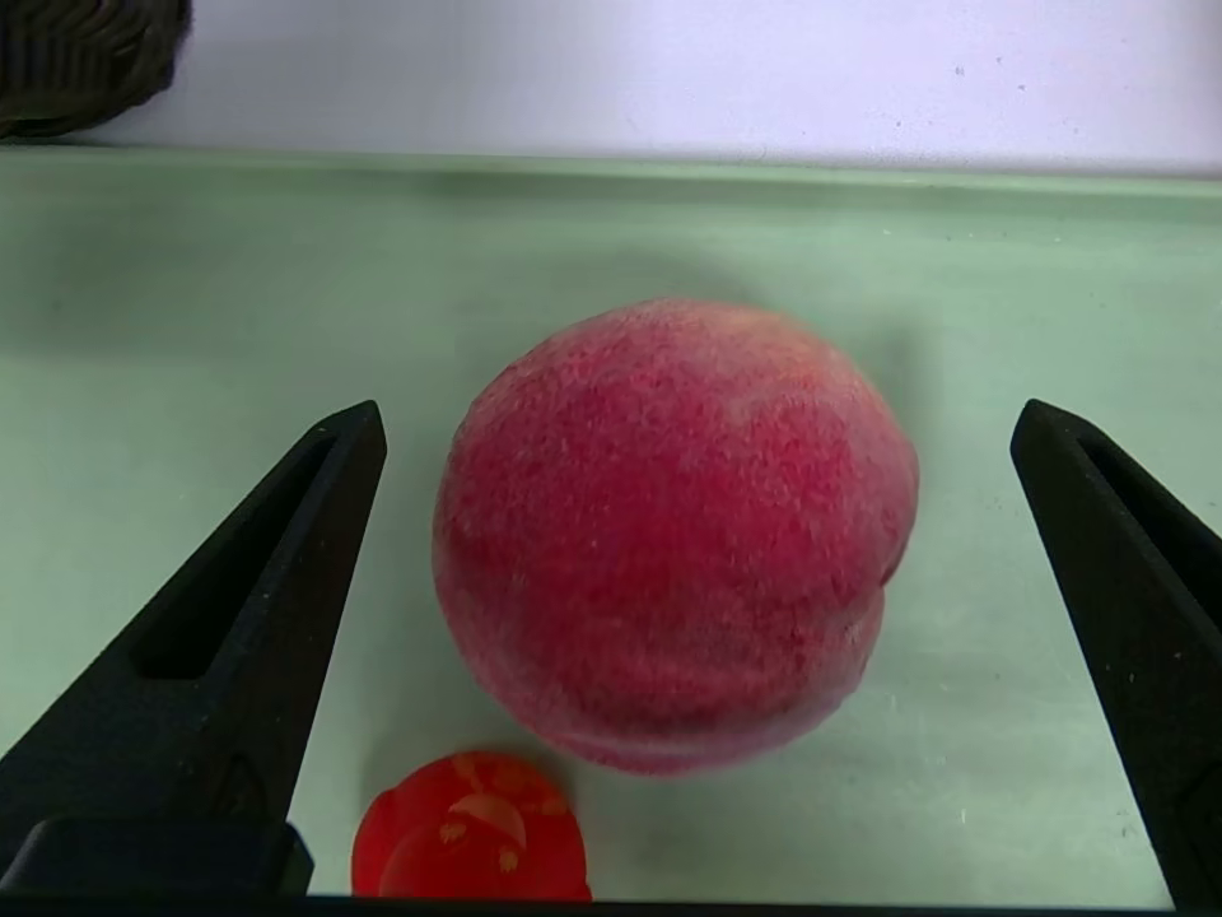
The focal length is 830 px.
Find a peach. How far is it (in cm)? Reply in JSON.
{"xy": [676, 498], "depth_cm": 9.3}
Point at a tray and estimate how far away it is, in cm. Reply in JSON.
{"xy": [122, 307], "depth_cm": 18.3}
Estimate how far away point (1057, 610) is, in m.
0.165
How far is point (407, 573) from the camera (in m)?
0.178
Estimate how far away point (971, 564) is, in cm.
16.7
